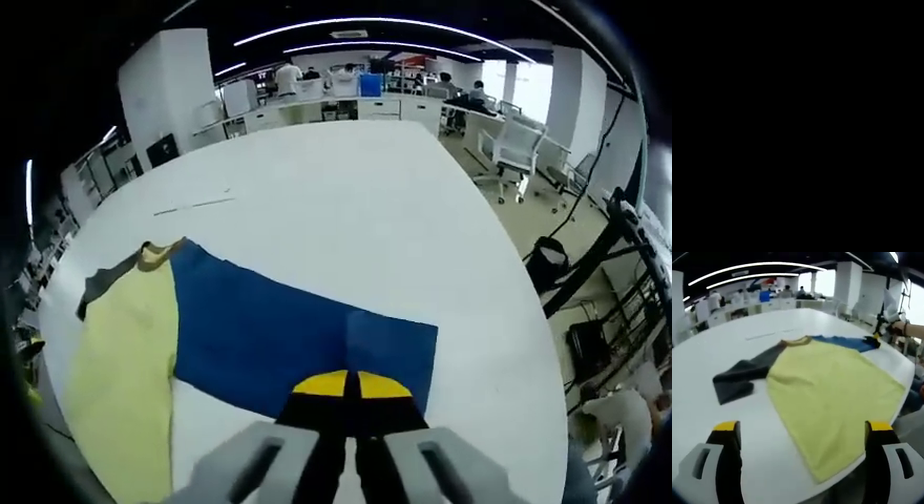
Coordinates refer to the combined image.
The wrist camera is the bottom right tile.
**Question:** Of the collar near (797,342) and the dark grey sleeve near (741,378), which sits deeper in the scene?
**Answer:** the collar

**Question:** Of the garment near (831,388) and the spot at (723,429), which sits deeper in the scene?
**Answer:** the garment near (831,388)

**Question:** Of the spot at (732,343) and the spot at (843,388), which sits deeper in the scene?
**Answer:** the spot at (732,343)

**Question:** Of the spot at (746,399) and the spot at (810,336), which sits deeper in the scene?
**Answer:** the spot at (810,336)

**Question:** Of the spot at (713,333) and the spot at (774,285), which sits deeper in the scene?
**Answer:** the spot at (774,285)

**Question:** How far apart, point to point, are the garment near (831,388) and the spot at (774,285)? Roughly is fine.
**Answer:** about 632 centimeters

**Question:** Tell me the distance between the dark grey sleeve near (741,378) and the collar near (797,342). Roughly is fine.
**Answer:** about 24 centimeters

